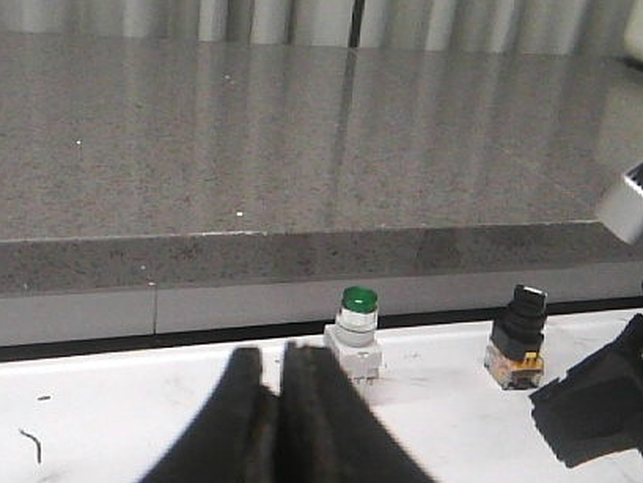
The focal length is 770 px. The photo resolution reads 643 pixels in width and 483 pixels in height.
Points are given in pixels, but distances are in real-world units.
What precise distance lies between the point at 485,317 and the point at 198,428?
600 mm

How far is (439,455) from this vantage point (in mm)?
504

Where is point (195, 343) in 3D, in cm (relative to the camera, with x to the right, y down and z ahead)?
(-9.8, 8.0, 59.7)

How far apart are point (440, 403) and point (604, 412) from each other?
0.195 metres

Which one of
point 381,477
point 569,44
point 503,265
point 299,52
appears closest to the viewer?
point 381,477

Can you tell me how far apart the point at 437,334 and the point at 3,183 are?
0.362 m

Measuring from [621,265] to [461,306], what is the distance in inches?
5.99

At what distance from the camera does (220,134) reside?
0.739m

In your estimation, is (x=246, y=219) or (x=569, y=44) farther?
(x=569, y=44)

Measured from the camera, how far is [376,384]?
0.565 metres

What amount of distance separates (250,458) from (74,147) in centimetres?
62.0

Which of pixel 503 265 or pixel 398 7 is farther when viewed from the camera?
pixel 398 7

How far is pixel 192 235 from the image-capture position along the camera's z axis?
0.536 meters

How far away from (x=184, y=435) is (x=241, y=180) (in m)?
0.552

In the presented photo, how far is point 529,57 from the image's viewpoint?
1.280m

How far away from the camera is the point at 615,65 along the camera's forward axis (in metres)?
1.286

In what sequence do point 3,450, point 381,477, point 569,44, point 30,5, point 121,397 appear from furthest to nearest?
point 569,44 > point 30,5 > point 121,397 > point 3,450 > point 381,477

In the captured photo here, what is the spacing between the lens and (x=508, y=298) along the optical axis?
0.672 meters

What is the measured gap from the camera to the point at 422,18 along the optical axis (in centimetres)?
123.5

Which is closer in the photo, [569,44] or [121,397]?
[121,397]

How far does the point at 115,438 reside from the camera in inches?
18.91

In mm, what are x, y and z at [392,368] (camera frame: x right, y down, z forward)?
(53, 96, 587)

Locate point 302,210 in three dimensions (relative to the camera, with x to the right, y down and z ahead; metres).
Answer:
(-0.015, -0.024, 0.598)
